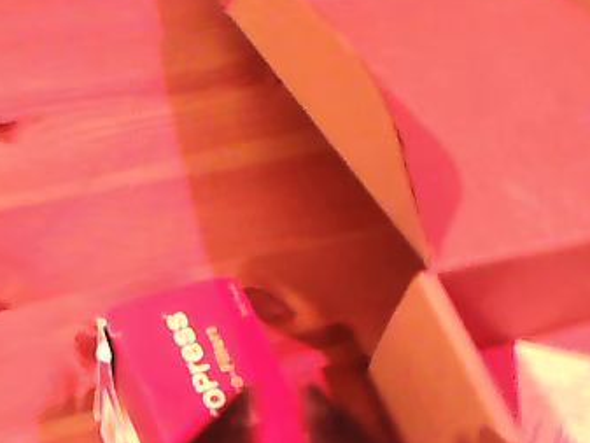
Between the carton at (191,394) and the surface at (6,16), the one closer to the camera is the carton at (191,394).
The surface at (140,149) lies at roughly 340 millimeters from the camera.
The scene depth at the surface at (240,49) is 394 millimeters.
By my estimate, the surface at (552,179) is 299 millimeters from the camera.
